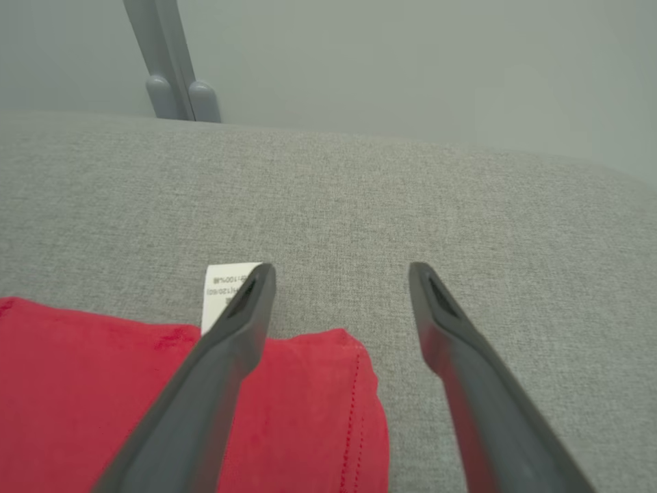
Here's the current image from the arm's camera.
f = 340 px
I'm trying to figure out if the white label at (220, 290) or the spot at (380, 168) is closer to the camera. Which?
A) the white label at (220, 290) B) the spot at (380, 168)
A)
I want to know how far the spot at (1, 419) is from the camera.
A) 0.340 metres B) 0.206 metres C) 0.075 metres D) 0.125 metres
D)
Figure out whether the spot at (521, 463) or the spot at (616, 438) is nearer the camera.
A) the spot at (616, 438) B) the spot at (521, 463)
B)
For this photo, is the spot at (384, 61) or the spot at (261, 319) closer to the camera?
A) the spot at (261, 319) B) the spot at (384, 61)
A)
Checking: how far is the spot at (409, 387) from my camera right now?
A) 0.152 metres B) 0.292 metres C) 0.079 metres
A)
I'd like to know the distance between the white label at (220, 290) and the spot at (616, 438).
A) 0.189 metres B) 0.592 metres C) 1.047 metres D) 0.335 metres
A)
